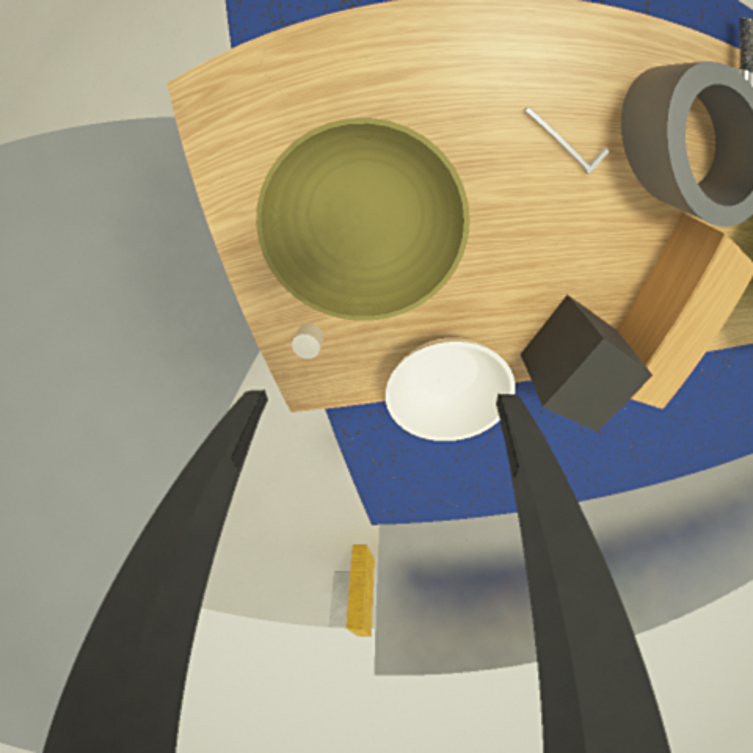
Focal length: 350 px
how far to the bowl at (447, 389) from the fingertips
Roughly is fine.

approx. 7 inches

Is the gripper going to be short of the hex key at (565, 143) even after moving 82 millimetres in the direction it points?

yes

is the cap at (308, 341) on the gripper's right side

no

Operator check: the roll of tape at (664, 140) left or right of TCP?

right

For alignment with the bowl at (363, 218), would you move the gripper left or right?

left

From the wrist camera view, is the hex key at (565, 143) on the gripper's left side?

no

